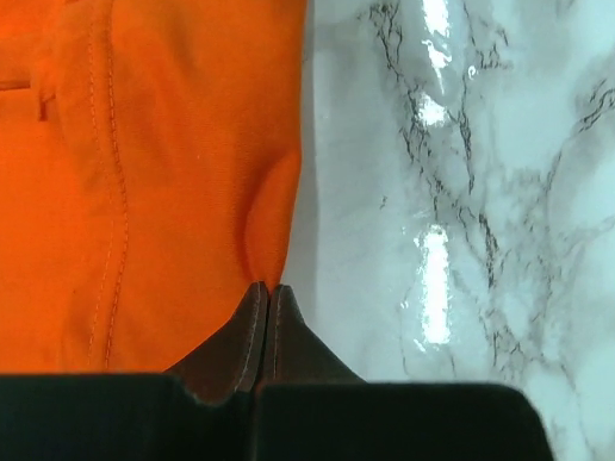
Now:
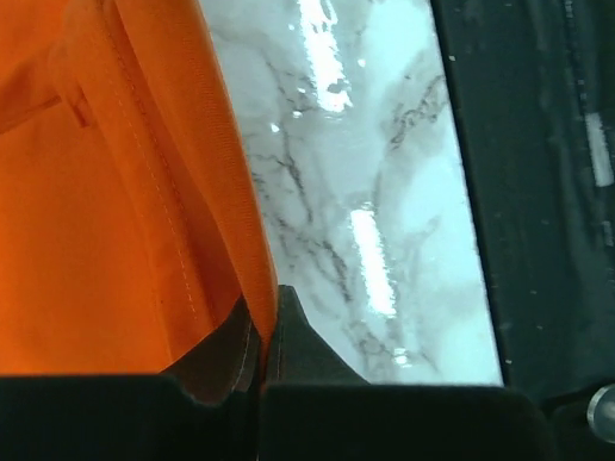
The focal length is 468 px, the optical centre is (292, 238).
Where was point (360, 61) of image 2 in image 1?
[568, 24]
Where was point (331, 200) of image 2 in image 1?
[499, 171]
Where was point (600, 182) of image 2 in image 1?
out of view
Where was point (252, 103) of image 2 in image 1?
[436, 47]
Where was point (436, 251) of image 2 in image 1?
[605, 255]
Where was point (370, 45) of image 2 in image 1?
[584, 8]
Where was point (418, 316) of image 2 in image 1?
[567, 322]
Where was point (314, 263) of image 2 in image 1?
[463, 236]
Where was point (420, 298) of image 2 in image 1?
[573, 302]
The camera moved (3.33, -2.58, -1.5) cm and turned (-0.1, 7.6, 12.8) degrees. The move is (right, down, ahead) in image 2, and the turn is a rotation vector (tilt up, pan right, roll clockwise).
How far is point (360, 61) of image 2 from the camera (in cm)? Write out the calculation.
In image 1: (568, 24)
Lens distortion: small
With the camera's turn undone = (568, 24) rotated by (0.1, -7.6, -12.8) degrees = (441, -10)
Disparity in x = 441 − 360 = 81 px
Pixels from centre = 441 − 292 = 149 px
Depth = (focal length × move right − pixels from centre × move ahead) / disparity = (468 × 3.33 − 149 × (-1.5)) / 81 = (1558.44 − (-223.5)) / 81 = 1781.94 / 81 = 22.0 cm
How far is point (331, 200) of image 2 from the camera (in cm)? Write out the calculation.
In image 1: (499, 171)
Lens distortion: small
With the camera's turn undone = (499, 171) rotated by (0.1, -7.6, -12.8) degrees = (410, 138)
Disparity in x = 410 − 331 = 79 px
Pixels from centre = 410 − 292 = 118 px
Depth = (focal length × move right − pixels from centre × move ahead) / disparity = (468 × 3.33 − 118 × (-1.5)) / 79 = (1558.44 − (-177)) / 79 = 1735.44 / 79 = 22.0 cm
